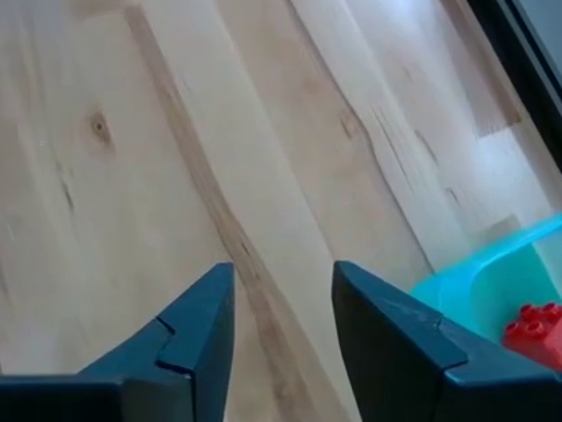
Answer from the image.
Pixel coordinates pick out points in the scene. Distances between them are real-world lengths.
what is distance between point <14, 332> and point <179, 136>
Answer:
0.127 m
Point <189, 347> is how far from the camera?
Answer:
0.065 m
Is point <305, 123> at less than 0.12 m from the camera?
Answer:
no
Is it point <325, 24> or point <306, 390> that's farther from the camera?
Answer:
point <325, 24>
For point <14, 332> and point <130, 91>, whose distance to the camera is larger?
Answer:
point <130, 91>
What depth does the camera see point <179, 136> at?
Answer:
0.239 m
